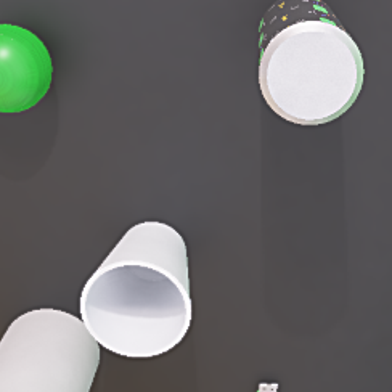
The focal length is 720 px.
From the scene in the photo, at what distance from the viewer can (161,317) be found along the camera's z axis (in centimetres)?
51.6

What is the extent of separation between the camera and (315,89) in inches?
14.27

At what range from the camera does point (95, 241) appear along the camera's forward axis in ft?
1.822

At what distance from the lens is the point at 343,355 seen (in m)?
0.575

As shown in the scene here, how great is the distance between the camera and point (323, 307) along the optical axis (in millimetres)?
561
